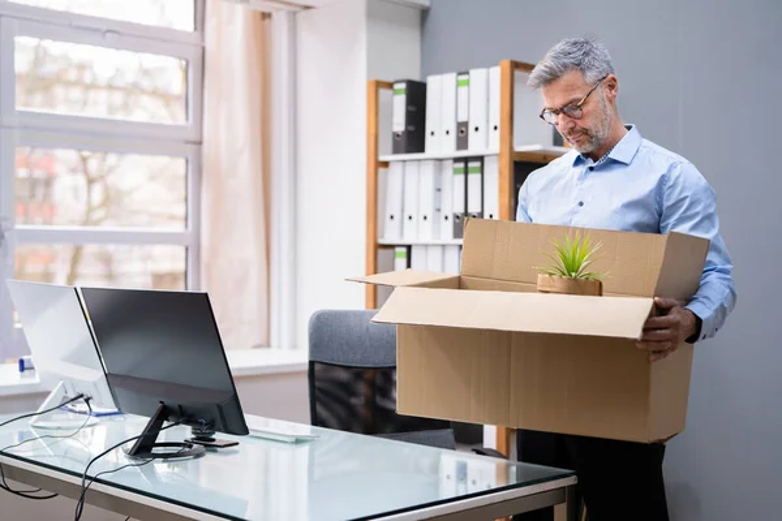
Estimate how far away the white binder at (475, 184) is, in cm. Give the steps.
Edges: (475, 159), (474, 217)
Real span ≈ 21.8 cm
Span in the image = √((475 - 474)² + (217 - 159)²) = 58 px
Focal length ≈ 1010 px
Depth = focal length × real span / span in the image = 1010 × 21.8 / 58 = 379.6 cm
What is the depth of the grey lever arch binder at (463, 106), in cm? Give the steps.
Edges: (462, 72), (462, 150)
Real span ≈ 29.3 cm
Span in the image = 150 - 72 = 78 px
Depth = focal length × real span / span in the image = 1010 × 29.3 / 78 = 379.4 cm
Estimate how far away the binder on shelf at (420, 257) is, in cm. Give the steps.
Edges: (418, 245), (418, 270)
Real span ≈ 9.8 cm
Span in the image = 270 - 245 = 25 px
Depth = focal length × real span / span in the image = 1010 × 9.8 / 25 = 395.9 cm
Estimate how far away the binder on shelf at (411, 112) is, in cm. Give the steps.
Edges: (408, 79), (408, 153)
Real span ≈ 29.2 cm
Span in the image = 153 - 79 = 74 px
Depth = focal length × real span / span in the image = 1010 × 29.2 / 74 = 398.5 cm
